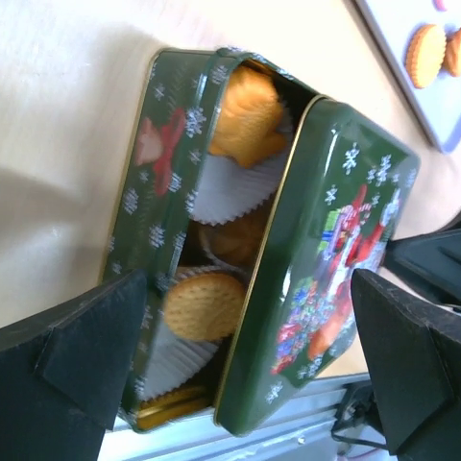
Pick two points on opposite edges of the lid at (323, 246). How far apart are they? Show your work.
Physical span ~ 16.2 cm
Endpoints: (264, 418), (368, 120)
Apparent span = sqrt((368 - 264)**2 + (418 - 120)**2) = 316 px
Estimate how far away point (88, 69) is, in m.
0.146
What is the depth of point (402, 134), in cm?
34.0
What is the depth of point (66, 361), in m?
0.091
